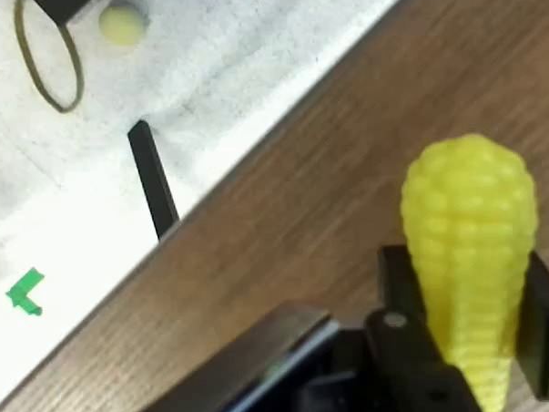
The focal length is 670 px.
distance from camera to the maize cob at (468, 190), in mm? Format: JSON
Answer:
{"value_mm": 144}
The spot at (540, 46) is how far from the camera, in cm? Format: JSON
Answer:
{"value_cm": 16.9}
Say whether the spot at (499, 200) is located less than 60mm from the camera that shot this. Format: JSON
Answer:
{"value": false}
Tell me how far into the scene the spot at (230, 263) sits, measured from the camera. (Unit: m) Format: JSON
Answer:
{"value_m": 0.206}
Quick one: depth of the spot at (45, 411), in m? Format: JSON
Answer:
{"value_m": 0.238}
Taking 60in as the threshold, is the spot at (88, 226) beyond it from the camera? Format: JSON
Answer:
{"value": false}
